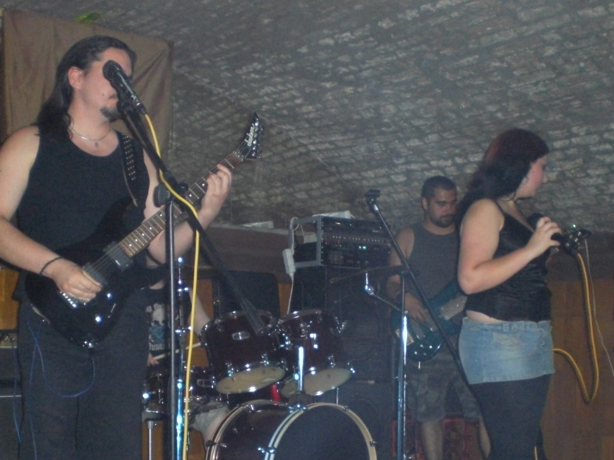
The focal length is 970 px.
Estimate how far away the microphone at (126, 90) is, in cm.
270.0
